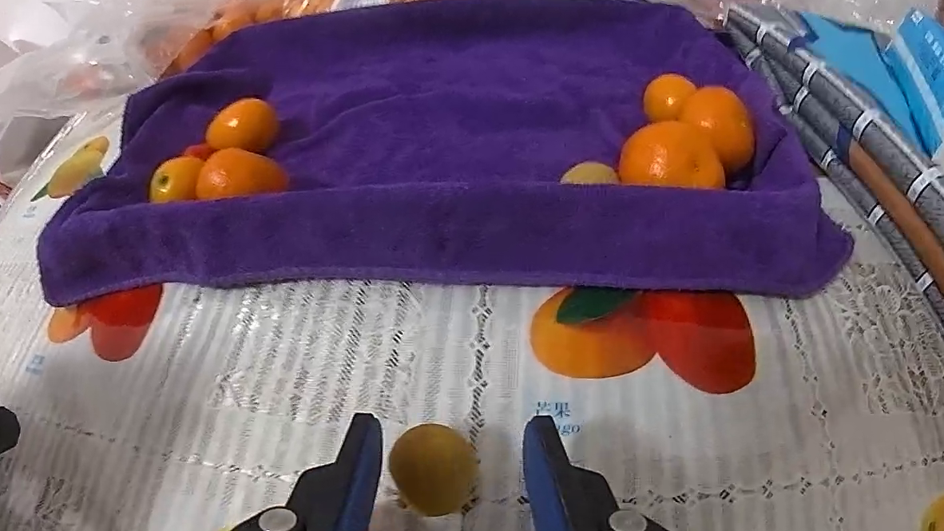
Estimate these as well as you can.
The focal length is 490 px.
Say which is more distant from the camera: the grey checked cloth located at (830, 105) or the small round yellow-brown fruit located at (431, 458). grey checked cloth
